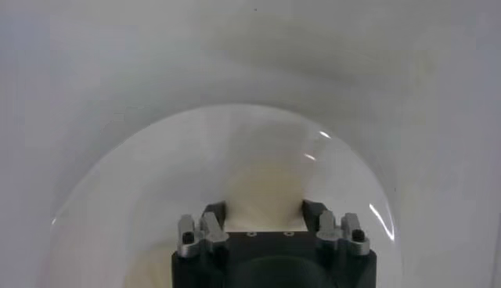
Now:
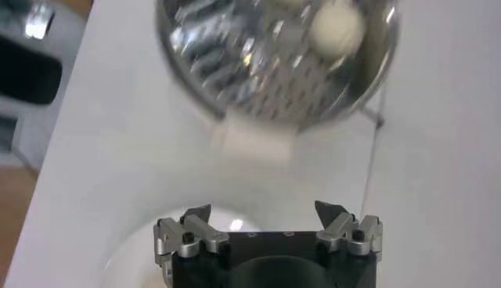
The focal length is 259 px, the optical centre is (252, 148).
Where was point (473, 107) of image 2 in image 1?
out of view
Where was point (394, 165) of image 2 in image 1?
out of view
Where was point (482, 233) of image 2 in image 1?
out of view
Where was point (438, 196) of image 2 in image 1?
out of view
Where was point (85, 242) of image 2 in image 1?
[16, 150]
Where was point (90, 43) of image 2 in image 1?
out of view
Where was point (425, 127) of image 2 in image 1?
out of view
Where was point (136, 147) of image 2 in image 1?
out of view
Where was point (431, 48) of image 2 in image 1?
out of view
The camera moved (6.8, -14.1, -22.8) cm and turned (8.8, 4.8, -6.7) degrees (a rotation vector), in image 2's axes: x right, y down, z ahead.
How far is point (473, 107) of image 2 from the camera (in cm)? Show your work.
Same point in image 1: out of view, so can't triangulate
Depth by eye ≈ 62.1 cm
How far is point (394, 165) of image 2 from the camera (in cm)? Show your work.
Same point in image 1: out of view, so can't triangulate
Depth by eye ≈ 57.4 cm
